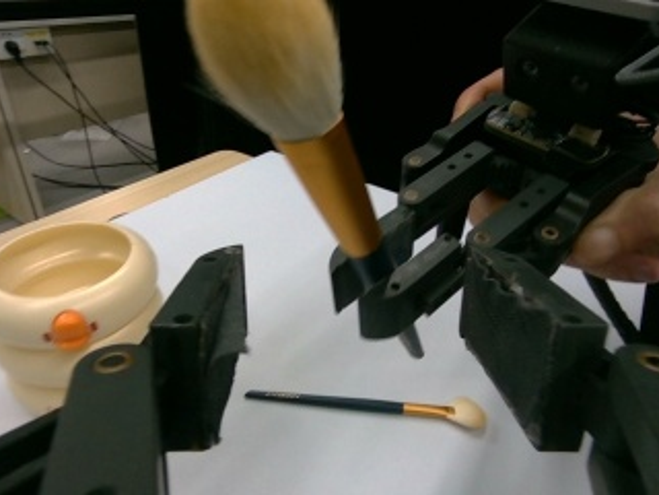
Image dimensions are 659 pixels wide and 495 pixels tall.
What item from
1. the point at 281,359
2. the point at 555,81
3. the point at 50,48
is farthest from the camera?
the point at 50,48

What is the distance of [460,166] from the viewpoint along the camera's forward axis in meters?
0.18

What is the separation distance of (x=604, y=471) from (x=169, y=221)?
485 mm

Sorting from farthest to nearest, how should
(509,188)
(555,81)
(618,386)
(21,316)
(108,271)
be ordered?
(108,271) → (21,316) → (509,188) → (555,81) → (618,386)

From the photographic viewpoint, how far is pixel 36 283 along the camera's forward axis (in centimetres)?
28.4

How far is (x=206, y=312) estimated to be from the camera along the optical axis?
74mm

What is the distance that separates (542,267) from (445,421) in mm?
191

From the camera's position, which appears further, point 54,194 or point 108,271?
point 54,194

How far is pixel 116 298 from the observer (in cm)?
24.9

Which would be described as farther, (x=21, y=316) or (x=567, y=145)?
(x=21, y=316)

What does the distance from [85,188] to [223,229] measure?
1561mm

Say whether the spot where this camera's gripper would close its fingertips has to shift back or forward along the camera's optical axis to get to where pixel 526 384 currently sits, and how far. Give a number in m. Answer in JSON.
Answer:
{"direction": "back", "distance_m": 0.035}

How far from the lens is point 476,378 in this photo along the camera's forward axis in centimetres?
34.1

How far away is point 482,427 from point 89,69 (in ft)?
5.53

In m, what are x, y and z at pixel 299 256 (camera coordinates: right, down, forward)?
(-0.031, 0.009, 0.457)

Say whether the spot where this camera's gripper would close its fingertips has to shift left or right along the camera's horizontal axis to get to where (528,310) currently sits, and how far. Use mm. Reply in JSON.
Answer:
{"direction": "right", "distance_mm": 27}

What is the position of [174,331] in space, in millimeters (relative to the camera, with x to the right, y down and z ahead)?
(-24, 13, 69)

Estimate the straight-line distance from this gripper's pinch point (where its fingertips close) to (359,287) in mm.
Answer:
42

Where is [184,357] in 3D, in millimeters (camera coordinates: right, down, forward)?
(-23, 17, 70)

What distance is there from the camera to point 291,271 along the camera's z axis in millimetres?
434

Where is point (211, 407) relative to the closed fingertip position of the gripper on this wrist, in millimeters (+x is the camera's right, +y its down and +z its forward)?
(-27, 20, -38)

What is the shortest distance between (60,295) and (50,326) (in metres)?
0.02

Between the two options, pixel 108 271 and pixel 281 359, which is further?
pixel 281 359

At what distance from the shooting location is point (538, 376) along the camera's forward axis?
7.5cm

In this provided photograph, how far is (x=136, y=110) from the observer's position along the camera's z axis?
1.69m

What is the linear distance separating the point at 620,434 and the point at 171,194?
21.46 inches

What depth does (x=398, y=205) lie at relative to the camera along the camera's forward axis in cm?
17.6
